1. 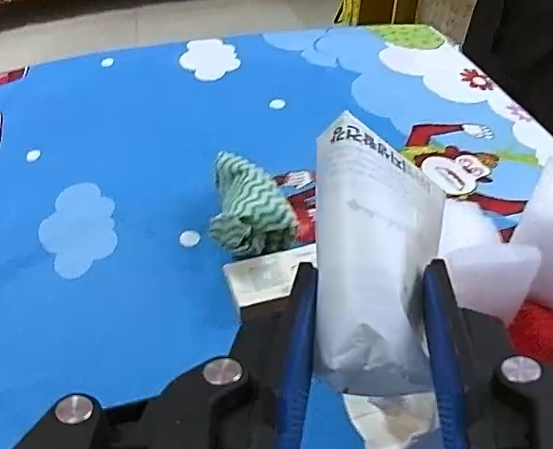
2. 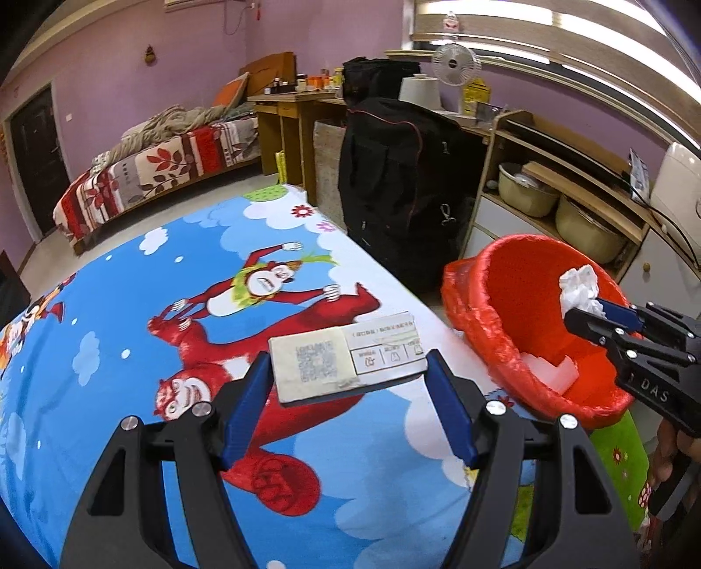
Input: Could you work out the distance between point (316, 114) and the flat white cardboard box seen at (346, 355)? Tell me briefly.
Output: Estimated: 1495 millimeters.
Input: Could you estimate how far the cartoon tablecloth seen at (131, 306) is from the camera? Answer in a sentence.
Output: The camera is 265 millimeters from the cartoon tablecloth seen at (131, 306).
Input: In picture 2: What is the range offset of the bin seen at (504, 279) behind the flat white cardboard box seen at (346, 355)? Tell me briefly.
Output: Approximately 214 millimeters.
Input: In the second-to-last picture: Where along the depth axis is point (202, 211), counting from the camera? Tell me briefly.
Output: Looks like 322 millimeters.
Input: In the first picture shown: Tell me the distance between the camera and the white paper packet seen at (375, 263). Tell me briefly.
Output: It's roughly 110 millimeters from the lens.
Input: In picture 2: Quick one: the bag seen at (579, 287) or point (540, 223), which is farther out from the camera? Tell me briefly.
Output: Point (540, 223) is deeper.
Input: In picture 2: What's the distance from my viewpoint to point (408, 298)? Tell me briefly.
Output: It's about 281 millimeters away.
